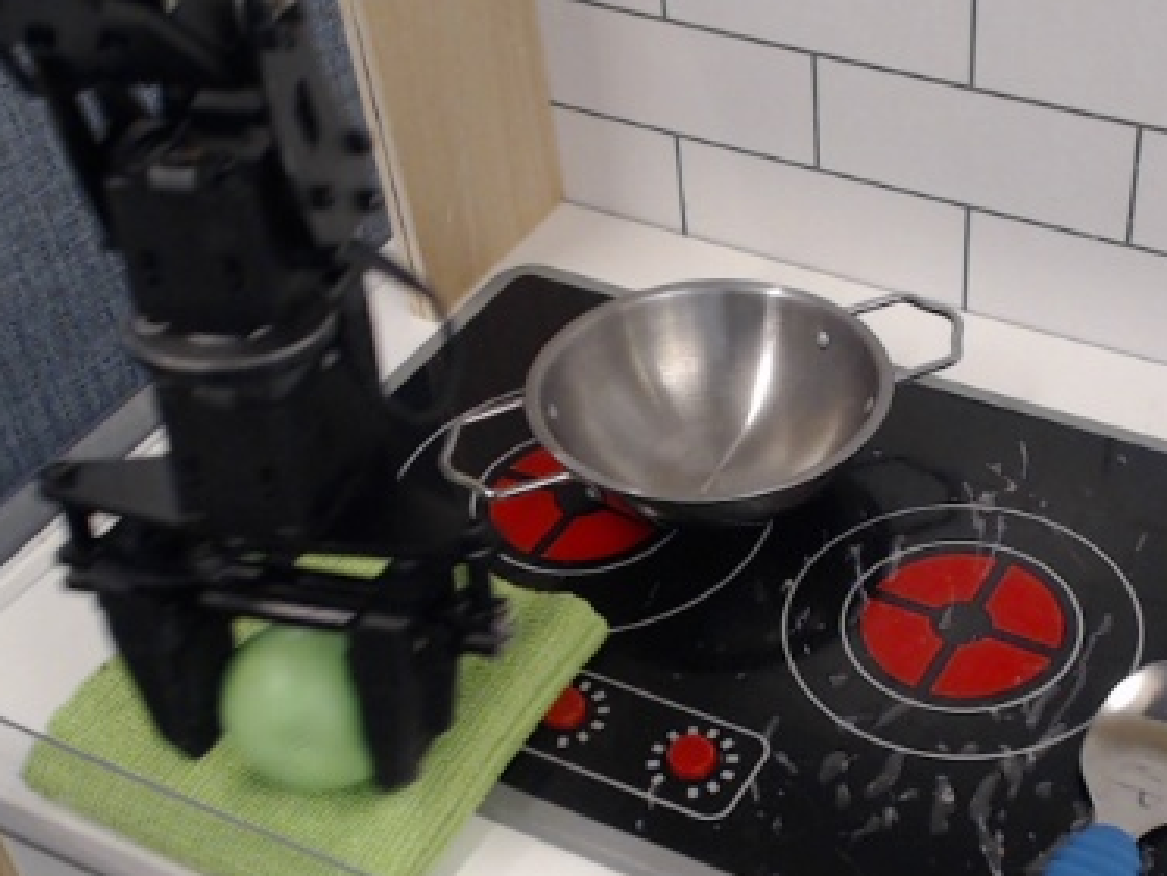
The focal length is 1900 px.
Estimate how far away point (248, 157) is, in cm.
35.0
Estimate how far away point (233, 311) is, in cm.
36.1
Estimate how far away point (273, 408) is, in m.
0.372
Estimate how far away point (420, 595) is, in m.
0.399
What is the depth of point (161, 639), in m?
0.413
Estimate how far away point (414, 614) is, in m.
0.396
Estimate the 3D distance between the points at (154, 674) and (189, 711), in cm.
1.5
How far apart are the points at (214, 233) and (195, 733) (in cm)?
13.1
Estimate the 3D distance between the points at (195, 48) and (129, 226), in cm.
5.7
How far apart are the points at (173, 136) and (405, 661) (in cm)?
11.3
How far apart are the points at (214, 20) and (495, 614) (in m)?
0.138
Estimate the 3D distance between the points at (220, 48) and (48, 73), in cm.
4.4
